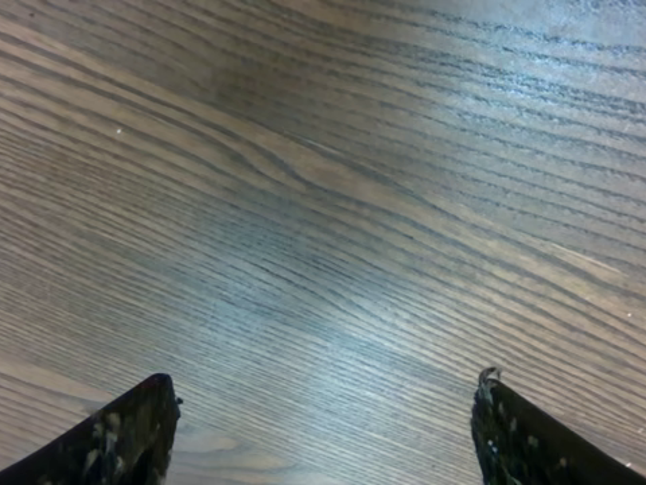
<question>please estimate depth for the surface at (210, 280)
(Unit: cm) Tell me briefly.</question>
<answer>Along the camera's viewing axis, the surface at (210, 280) is 19.1 centimetres out.</answer>
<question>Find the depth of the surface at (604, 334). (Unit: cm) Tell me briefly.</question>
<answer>The surface at (604, 334) has a depth from the camera of 17.9 centimetres.</answer>
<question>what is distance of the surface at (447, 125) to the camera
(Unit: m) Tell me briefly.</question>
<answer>Along the camera's viewing axis, the surface at (447, 125) is 0.153 metres out.</answer>
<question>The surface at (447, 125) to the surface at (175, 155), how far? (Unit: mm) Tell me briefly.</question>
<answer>The distance from the surface at (447, 125) to the surface at (175, 155) is 102 millimetres.</answer>
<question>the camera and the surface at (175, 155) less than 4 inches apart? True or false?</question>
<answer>false</answer>
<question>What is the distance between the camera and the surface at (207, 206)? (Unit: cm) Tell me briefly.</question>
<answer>The surface at (207, 206) has a depth from the camera of 17.7 centimetres.</answer>
